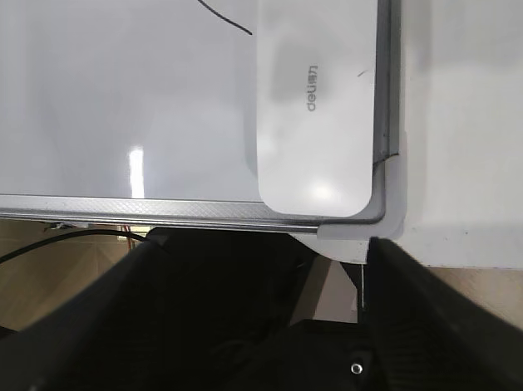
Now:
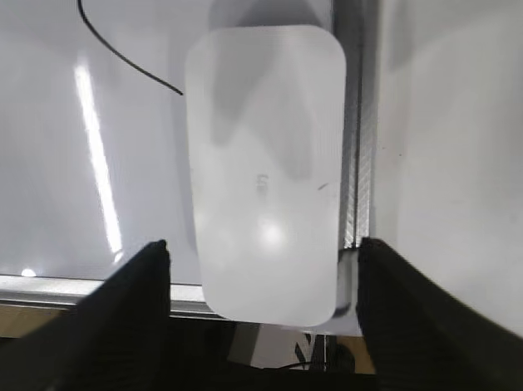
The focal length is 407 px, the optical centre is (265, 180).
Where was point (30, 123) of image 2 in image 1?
[130, 64]
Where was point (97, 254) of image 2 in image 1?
[165, 178]
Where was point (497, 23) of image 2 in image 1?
out of view
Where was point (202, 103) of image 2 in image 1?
[270, 17]
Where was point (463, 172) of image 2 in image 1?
[481, 88]
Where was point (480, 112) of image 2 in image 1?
[490, 36]
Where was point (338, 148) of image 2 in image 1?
[375, 41]
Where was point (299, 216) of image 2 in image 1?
[342, 102]
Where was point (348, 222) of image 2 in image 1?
[383, 133]
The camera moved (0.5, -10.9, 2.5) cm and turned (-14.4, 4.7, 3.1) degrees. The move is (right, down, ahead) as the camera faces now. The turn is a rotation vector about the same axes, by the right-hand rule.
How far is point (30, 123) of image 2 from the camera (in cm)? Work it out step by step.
In image 1: (130, 64)
Lens distortion: small
With the camera's turn undone = (130, 64) rotated by (14.4, -4.7, -3.1) degrees = (64, -54)
Disparity in y = -54 - 123 = -177 px
Pixels from centre = -54 - 180 = -234 px
Depth = (focal length · move down - pixels from centre · move ahead) / disparity = (407 · (-10.9) - (-234) · 2.5) / (-177) = (-4436.3 - (-585)) / (-177) = -3851.3 / (-177) = 21.8 cm
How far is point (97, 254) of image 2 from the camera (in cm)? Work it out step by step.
In image 1: (165, 178)
Lens distortion: small
With the camera's turn undone = (165, 178) rotated by (14.4, -4.7, -3.1) degrees = (122, 79)
Disparity in y = 79 - 254 = -175 px
Pixels from centre = 79 - 180 = -101 px
Depth = (focal length · move down - pixels from centre · move ahead) / disparity = (407 · (-10.9) - (-101) · 2.5) / (-175) = (-4436.3 - (-252.5)) / (-175) = -4183.8 / (-175) = 23.9 cm
